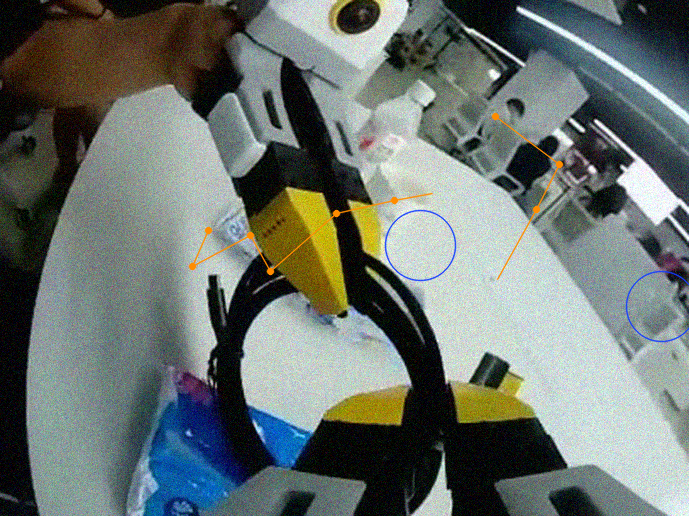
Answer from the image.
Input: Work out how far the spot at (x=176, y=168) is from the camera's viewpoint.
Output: About 32.0 centimeters
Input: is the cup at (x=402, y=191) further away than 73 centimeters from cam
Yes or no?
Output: No
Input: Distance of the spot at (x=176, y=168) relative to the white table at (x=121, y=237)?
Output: About 10.8 centimeters
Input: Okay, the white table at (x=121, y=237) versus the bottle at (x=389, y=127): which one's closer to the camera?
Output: The white table
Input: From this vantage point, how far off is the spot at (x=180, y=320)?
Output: About 23.2 centimeters
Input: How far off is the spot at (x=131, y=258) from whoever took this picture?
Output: About 23.5 centimeters
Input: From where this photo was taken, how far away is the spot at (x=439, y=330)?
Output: About 39.4 centimeters
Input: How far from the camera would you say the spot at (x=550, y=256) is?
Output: About 96.9 centimeters
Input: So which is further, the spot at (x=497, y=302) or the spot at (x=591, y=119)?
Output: The spot at (x=591, y=119)
